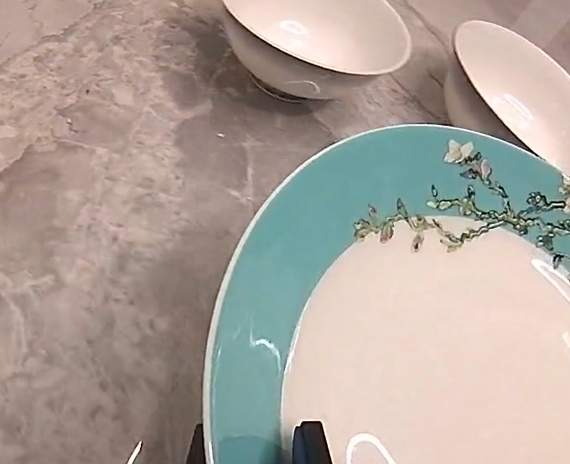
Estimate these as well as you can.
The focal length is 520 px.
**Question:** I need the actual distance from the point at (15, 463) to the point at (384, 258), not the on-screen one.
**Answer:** 16.4 cm

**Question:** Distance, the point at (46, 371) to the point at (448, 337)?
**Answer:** 16.2 cm

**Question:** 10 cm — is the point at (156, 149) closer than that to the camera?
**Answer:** no

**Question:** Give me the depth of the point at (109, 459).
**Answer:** 19.0 cm

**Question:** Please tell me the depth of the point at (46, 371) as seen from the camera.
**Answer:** 19.9 cm

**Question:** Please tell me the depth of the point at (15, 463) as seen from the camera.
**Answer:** 17.5 cm

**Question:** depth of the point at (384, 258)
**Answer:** 16.2 cm

